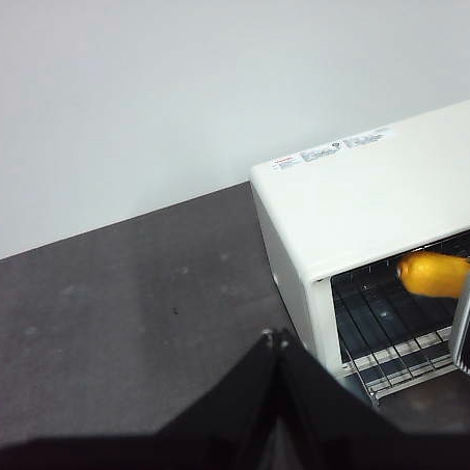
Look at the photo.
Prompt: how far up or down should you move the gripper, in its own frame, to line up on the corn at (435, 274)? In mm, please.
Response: Down by 84 millimeters

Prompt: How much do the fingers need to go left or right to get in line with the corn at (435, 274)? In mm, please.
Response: Right by 128 millimeters

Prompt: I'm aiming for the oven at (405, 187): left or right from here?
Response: Right

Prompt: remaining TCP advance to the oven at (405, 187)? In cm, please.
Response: Around 34.1 centimeters

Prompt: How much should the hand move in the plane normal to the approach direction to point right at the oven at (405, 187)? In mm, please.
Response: Right by 121 millimeters, then down by 31 millimeters

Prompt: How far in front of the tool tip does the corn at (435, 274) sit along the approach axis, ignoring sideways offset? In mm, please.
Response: Around 251 millimeters

